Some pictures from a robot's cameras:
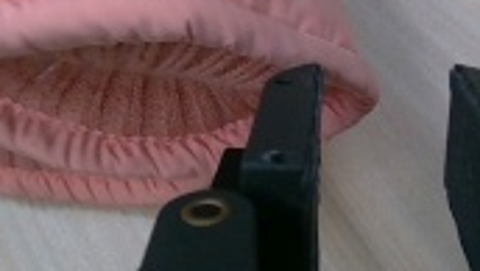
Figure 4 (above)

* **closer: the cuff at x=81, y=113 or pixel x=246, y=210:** pixel x=246, y=210
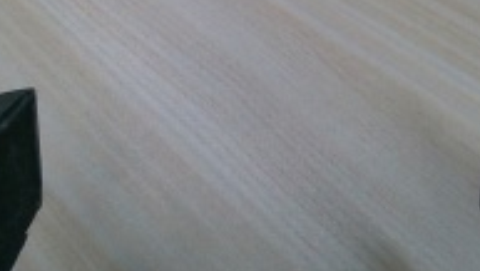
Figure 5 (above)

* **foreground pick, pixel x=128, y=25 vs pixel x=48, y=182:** pixel x=48, y=182
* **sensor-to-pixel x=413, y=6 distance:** 6.4 in
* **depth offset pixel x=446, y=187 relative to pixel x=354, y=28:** -0.8 in
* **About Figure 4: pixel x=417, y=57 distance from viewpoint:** 6.9 in
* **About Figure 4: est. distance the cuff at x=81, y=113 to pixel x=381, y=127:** 3.2 in
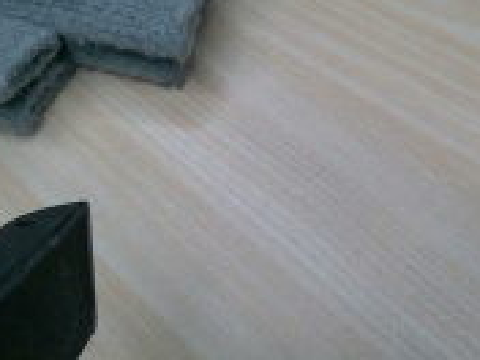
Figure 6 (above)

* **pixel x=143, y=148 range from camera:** 6.4 in
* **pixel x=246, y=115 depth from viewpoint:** 6.5 in
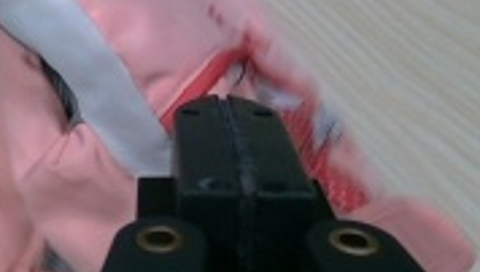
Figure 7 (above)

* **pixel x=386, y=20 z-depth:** 11.2 in
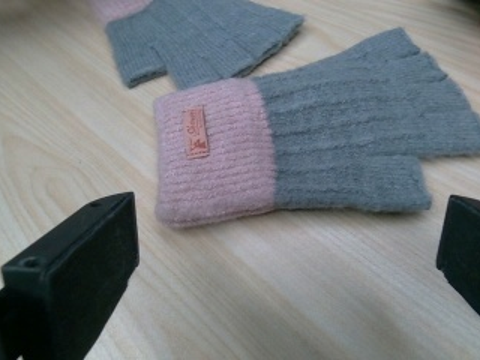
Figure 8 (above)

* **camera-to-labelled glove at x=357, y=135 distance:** 6.0 in
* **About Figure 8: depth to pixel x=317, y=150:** 6.0 in
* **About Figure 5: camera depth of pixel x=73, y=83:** 5.6 in
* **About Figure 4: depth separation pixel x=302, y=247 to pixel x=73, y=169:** 3.8 in
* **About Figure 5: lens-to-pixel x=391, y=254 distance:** 5.0 in
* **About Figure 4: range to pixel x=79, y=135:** 6.7 in
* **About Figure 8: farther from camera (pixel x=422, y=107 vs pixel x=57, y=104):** pixel x=57, y=104
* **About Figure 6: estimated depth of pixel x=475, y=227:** 5.6 in
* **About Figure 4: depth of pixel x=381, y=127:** 6.7 in
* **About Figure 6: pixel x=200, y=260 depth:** 5.6 in
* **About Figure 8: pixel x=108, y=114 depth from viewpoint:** 7.8 in
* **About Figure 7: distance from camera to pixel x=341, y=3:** 11.2 in
